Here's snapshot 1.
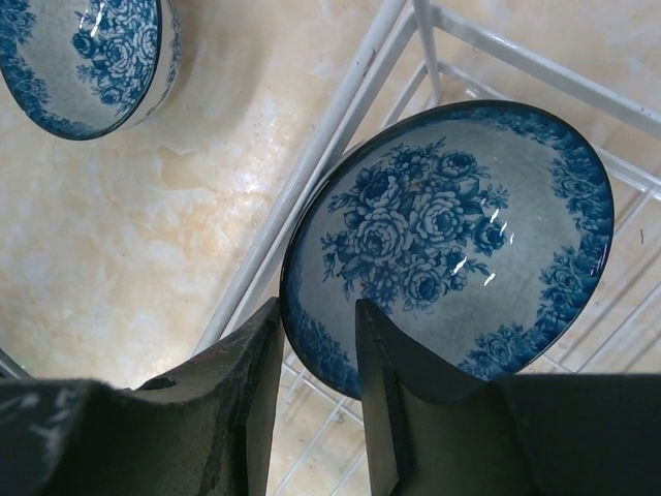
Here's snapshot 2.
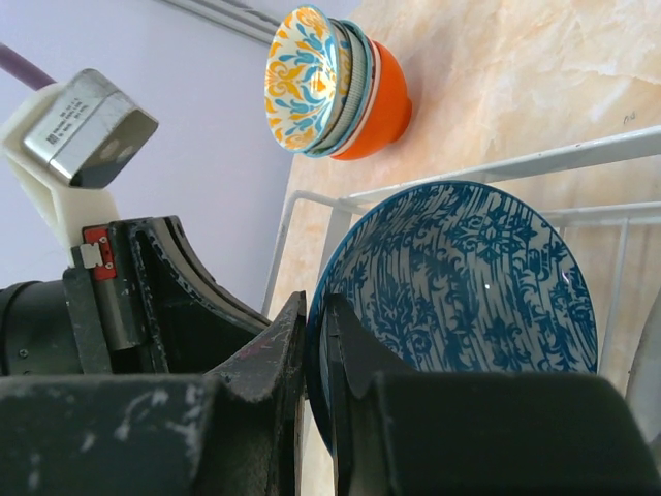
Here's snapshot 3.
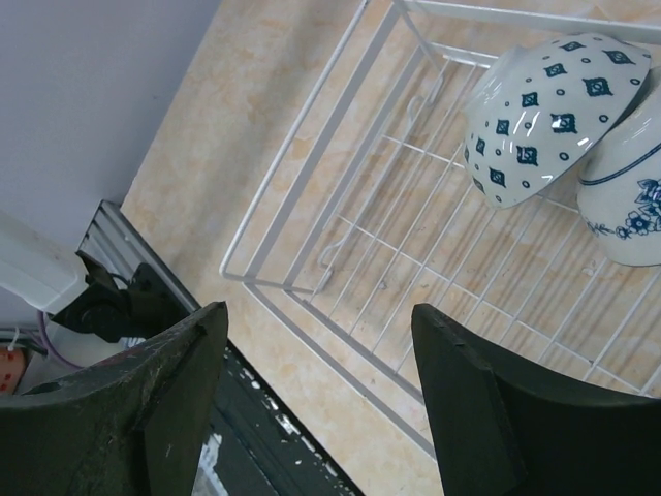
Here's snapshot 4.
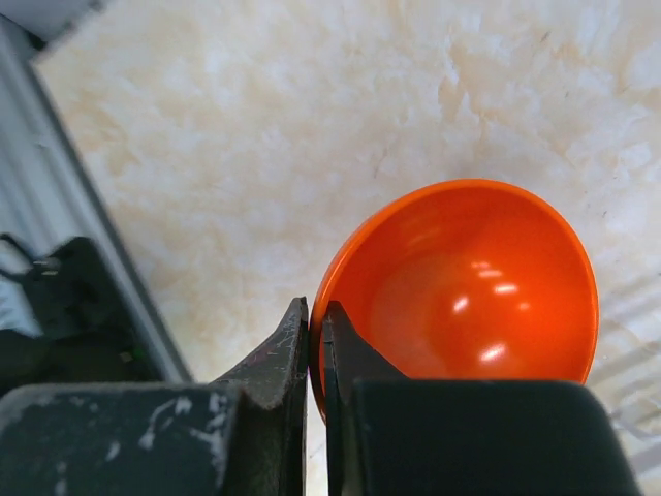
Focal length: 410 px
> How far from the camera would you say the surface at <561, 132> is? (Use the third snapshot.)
Looks like 20.2cm.
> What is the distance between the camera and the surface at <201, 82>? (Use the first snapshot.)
Its depth is about 26.4cm.
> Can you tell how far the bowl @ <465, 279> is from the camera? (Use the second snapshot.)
It's about 18.1cm away.
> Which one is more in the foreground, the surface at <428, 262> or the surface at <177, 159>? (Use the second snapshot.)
Closer: the surface at <428, 262>
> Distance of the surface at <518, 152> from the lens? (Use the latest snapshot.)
Close to 24.8cm.
